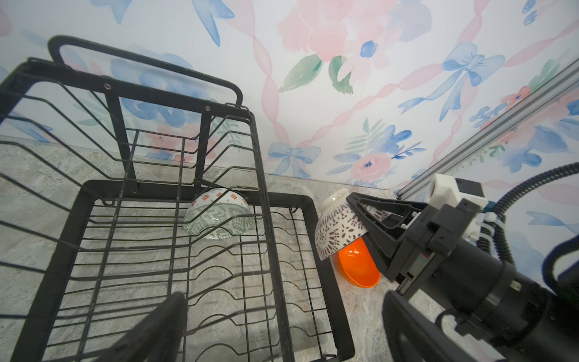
Teleop here, how wide is the brown-latticed white ceramic bowl so I can set the jaws? Roughly is fine.
6 cm
Looking at this photo, what's the depth of the brown-latticed white ceramic bowl? Roughly is fine.
23 cm
